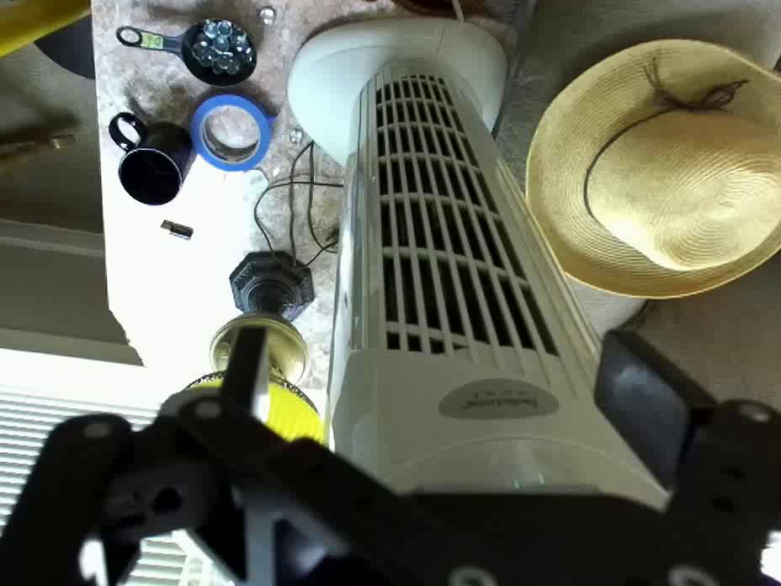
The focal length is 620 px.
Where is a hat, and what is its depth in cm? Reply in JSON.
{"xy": [682, 159], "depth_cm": 58.6}
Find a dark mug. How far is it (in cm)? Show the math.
Pixel: (154, 163)
Edge pixels: (138, 199), (155, 123)
Apparent size = sqrt((155 - 138)^2 + (199 - 123)^2) = 78 px
Actual size ≈ 9.5 cm
Depth = focal length * actual size / apparent size = 620 * 9.5 / 78 = 75.5 cm
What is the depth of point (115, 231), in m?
0.889
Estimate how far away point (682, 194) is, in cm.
59.5
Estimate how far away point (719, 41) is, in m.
0.627
